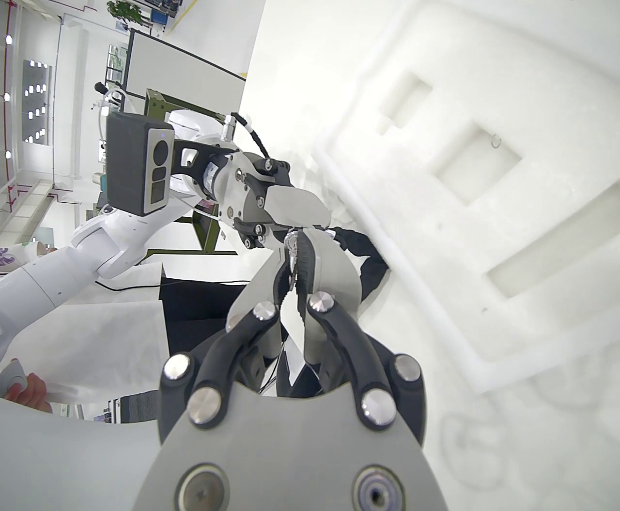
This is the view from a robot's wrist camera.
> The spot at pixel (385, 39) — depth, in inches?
Roughly 8.6 inches
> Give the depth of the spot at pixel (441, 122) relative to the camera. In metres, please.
Roughly 0.189 metres
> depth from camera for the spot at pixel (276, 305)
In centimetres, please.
Roughly 8.9 centimetres
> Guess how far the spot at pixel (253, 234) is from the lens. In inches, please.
Roughly 8.3 inches
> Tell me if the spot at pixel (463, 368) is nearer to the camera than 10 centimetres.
No
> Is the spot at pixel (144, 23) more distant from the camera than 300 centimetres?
Yes
